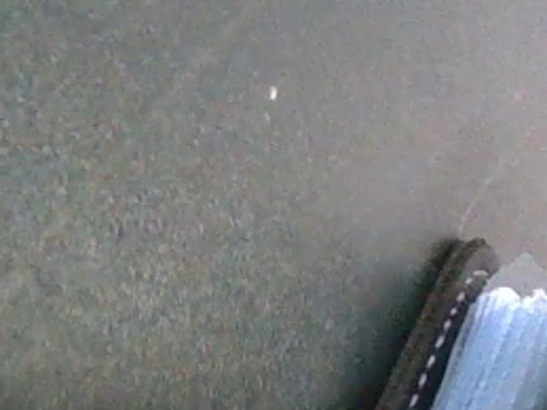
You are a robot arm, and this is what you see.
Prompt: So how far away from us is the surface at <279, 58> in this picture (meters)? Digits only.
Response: 0.087

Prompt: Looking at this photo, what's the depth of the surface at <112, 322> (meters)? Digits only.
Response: 0.074

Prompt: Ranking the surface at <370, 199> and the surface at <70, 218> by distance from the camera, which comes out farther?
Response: surface at <370, 199>

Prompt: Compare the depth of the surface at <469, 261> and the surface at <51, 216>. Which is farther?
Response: surface at <469, 261>

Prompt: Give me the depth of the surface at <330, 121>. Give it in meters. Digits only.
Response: 0.094

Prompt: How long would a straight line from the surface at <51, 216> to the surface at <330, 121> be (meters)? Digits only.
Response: 0.036

